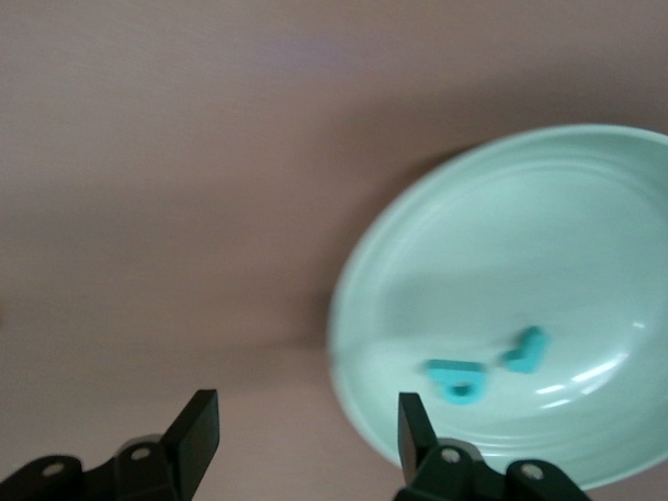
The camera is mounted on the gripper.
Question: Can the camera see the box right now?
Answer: no

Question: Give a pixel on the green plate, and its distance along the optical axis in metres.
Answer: x=554, y=231, 0.195 meters

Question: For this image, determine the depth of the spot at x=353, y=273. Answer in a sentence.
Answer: From where the picture was taken, the spot at x=353, y=273 is about 0.189 meters away.

